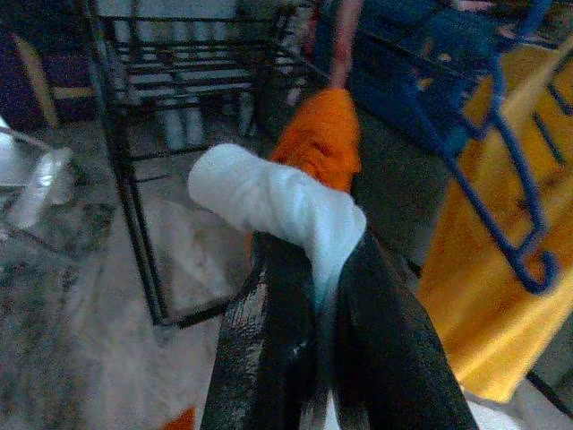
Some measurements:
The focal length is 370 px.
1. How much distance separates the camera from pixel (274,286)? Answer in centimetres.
6.3
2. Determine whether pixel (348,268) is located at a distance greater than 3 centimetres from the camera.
Yes
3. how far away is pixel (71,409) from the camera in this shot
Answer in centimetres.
77.8
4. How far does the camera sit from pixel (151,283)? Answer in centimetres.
88.1
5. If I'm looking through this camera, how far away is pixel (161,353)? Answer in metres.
0.862
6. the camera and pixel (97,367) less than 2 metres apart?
Yes
